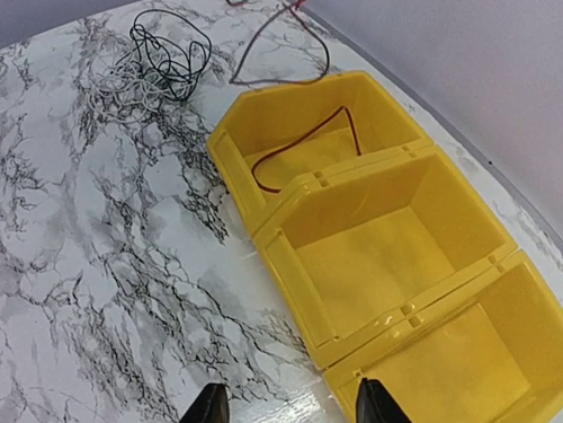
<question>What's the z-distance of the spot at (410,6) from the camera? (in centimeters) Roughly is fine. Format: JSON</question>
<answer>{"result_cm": 46}</answer>
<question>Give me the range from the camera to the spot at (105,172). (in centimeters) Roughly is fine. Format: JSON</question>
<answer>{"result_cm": 38}</answer>
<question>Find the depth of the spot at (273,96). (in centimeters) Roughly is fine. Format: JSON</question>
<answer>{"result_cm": 36}</answer>
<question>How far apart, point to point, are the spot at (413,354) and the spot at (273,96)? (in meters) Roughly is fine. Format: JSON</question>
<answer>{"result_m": 0.26}</answer>
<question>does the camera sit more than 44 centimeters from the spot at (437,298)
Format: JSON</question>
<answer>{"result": false}</answer>
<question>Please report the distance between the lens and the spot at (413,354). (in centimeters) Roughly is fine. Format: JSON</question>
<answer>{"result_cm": 29}</answer>
